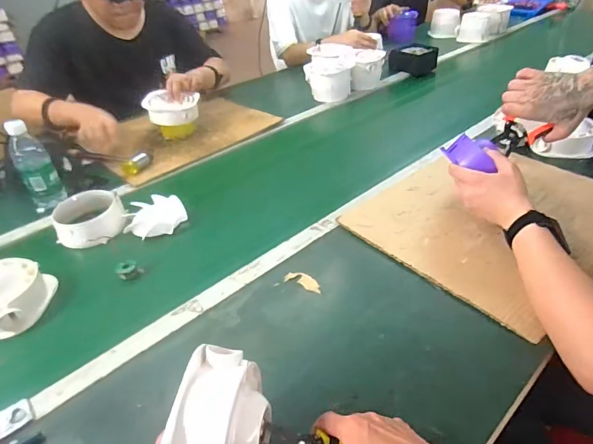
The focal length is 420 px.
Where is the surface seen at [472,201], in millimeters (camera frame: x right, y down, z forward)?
(293, -35, 674)

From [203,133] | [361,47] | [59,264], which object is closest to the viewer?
[59,264]

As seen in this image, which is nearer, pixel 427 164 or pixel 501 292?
pixel 501 292

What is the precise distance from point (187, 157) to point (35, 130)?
0.438 meters

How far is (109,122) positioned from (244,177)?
38.7 centimetres

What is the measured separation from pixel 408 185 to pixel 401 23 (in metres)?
1.241

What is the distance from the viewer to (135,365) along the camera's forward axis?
0.575 meters

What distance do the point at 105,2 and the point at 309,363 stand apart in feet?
3.803

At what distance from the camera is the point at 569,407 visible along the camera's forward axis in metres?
0.855

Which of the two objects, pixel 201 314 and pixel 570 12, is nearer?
pixel 201 314

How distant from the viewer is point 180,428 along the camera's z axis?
0.356 meters

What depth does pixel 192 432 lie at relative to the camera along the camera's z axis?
35.4 centimetres

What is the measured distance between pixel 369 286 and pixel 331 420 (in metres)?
0.263

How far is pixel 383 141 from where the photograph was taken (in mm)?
1125

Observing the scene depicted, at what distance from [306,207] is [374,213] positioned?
6.13 inches

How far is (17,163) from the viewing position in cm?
88.8

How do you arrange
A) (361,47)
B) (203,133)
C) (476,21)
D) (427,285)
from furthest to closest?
(476,21) → (361,47) → (203,133) → (427,285)

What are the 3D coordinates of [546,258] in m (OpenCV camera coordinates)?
(0.345, 0.050, 0.551)

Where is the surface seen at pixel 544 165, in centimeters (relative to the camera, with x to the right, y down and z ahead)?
(52.8, -12.0, 85.2)

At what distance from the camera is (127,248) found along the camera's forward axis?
30.59 inches

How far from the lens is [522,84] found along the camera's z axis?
0.683m

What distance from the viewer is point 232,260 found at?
0.773 m

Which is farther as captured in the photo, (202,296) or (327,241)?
(327,241)
